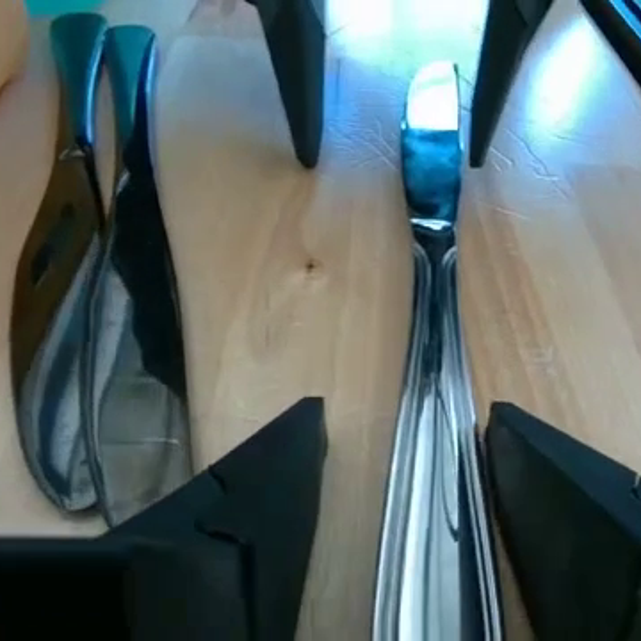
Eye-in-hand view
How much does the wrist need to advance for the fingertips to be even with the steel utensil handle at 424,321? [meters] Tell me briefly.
To be level with the steel utensil handle at 424,321, the gripper must still advance 0.025m.

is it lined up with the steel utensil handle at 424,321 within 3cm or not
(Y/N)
Y

